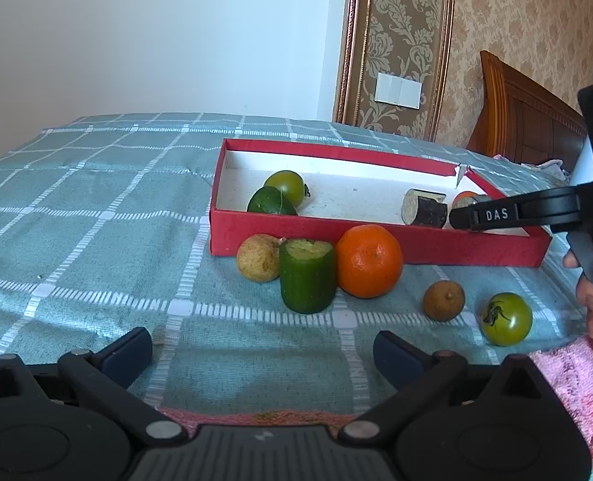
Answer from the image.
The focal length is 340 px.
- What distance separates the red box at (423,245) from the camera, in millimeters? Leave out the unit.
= 234
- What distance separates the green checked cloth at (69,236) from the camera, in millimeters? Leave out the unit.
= 214
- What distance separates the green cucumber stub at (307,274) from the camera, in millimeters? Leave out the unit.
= 176
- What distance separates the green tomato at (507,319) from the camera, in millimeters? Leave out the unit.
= 164
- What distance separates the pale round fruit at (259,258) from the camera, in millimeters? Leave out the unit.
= 191
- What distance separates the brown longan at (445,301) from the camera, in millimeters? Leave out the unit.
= 182
